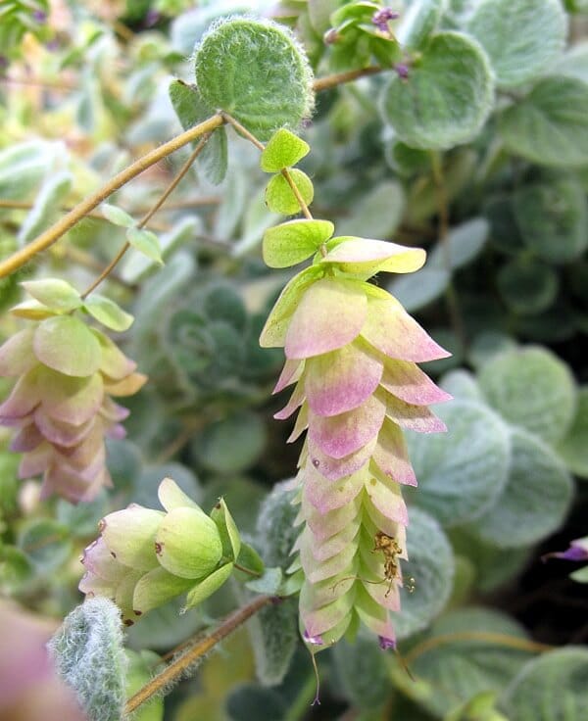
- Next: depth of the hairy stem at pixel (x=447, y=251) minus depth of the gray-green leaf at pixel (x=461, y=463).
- 4cm
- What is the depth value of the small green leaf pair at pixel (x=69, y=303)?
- 14cm
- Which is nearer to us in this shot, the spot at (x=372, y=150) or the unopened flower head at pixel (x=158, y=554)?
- the unopened flower head at pixel (x=158, y=554)
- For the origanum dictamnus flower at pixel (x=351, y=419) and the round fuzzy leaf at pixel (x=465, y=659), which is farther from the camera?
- the round fuzzy leaf
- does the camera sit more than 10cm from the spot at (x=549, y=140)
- yes
